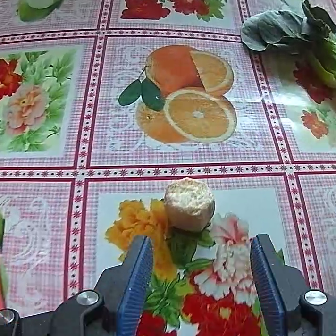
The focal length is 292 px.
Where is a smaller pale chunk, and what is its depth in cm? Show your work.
Pixel: (190, 205)
Edges: (185, 178), (194, 232)
Apparent span = √((194 - 185)² + (232 - 178)²) = 55 px
Actual span ≈ 2.7 cm
Depth = focal length × actual span / apparent span = 292 × 2.7 / 55 = 14.3 cm
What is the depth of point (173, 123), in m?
0.181
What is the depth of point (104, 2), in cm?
21.2
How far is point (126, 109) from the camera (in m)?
0.181
